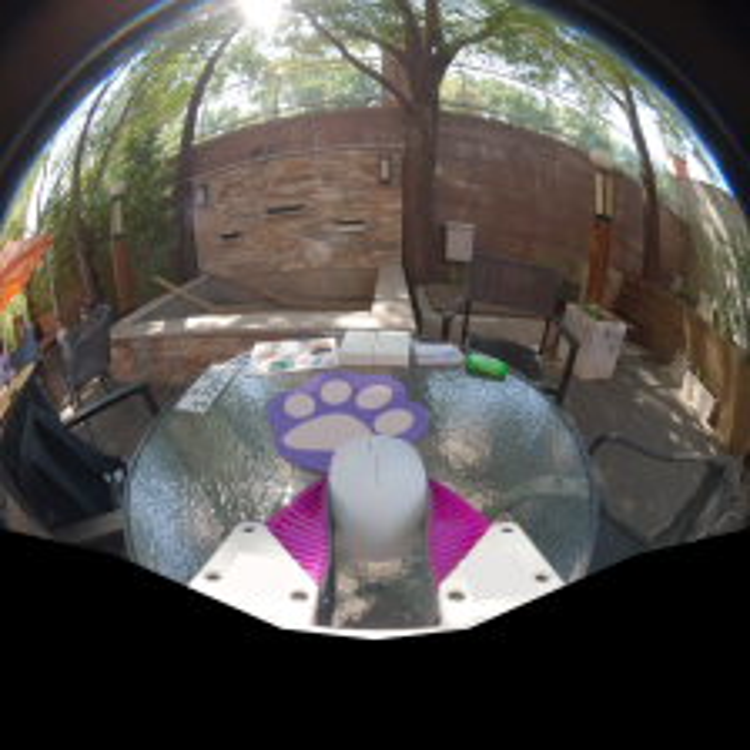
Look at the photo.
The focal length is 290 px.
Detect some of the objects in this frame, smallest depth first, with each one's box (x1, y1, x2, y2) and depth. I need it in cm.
1. purple paw mouse pad: [268, 372, 429, 472]; 46.9 cm
2. white paper card: [174, 362, 244, 415]; 56.4 cm
3. green packet: [465, 352, 506, 378]; 60.5 cm
4. black patio chair: [442, 254, 579, 405]; 134.5 cm
5. white planter box: [556, 305, 626, 378]; 174.3 cm

